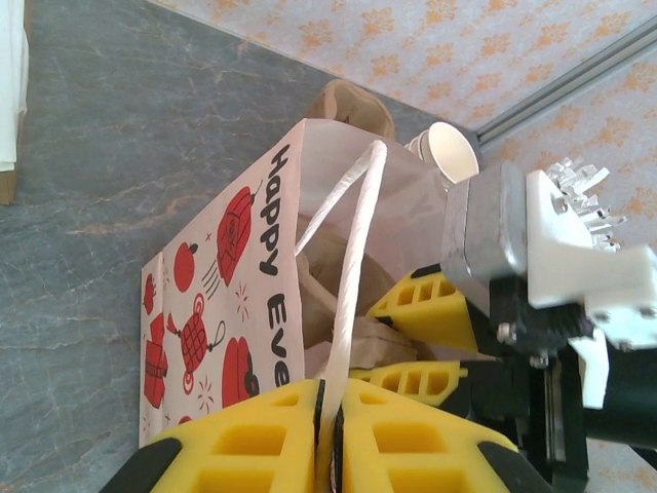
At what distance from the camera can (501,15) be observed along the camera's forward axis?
2.055ft

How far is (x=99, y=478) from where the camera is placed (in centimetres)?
31.9

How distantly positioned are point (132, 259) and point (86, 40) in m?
0.251

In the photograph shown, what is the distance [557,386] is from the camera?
0.478ft

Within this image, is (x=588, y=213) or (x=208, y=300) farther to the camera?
(x=588, y=213)

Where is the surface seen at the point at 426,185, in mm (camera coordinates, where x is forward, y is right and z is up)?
(240, 61, 37)

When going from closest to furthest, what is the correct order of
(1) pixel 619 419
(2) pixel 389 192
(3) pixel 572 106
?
(1) pixel 619 419 < (2) pixel 389 192 < (3) pixel 572 106

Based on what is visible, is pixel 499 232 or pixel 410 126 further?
pixel 410 126

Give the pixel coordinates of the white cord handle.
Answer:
(354, 257)

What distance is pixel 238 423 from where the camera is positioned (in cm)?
6.9

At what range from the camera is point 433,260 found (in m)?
0.239

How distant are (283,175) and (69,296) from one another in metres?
0.278

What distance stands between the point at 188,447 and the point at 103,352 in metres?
0.341

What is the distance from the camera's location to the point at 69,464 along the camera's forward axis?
31.2cm

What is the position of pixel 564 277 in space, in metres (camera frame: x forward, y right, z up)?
(0.103, 0.062, -0.008)

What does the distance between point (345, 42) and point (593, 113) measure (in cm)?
49.6

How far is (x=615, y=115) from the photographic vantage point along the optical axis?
72.5cm

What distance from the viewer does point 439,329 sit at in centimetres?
20.5
